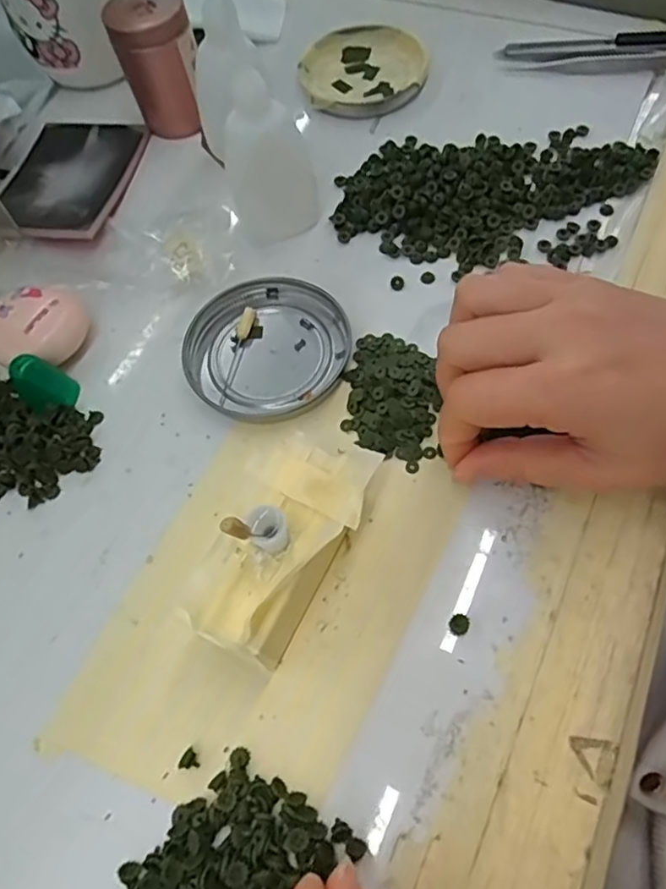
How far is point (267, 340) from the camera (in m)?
0.30
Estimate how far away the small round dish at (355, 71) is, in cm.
39.2
